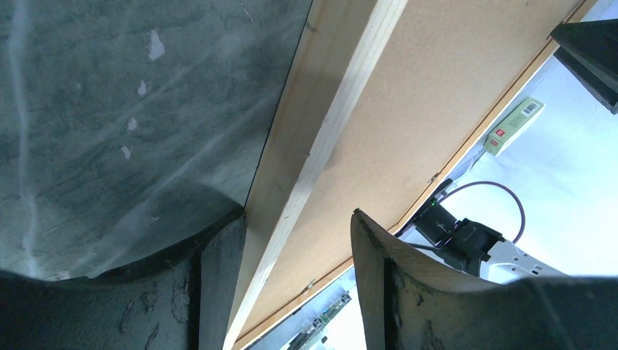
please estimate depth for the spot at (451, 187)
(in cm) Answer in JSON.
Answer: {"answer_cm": 76.9}
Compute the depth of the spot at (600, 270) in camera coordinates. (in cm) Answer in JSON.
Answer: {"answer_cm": 66.7}
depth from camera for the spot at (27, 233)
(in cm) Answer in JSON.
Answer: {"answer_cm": 8.1}
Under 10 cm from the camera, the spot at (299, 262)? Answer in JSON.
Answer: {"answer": false}
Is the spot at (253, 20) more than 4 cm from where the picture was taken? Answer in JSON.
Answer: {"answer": true}
